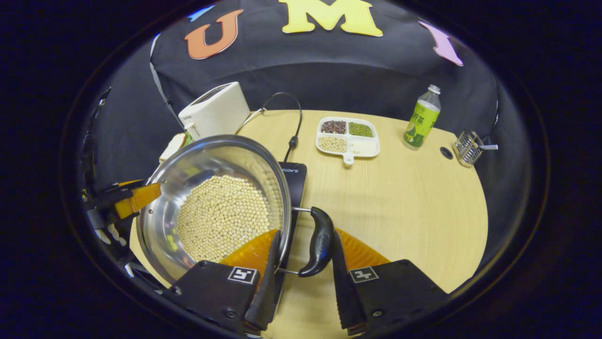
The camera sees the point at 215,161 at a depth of 232 mm.
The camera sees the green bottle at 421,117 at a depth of 251 mm.
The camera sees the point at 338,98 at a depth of 510 mm.
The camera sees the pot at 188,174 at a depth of 224 mm.
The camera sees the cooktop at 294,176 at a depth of 260 mm.
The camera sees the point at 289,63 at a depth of 407 mm.
